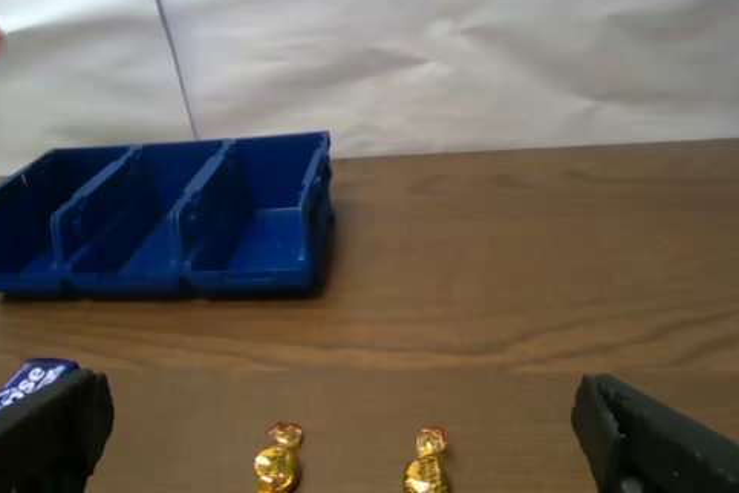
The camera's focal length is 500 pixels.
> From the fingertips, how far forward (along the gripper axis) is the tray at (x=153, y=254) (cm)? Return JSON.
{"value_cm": 31.8}
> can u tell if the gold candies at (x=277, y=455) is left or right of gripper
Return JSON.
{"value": "left"}
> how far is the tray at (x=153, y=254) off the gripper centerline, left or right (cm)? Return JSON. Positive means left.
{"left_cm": 18.6}
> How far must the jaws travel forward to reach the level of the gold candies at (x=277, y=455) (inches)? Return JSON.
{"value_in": 4.0}
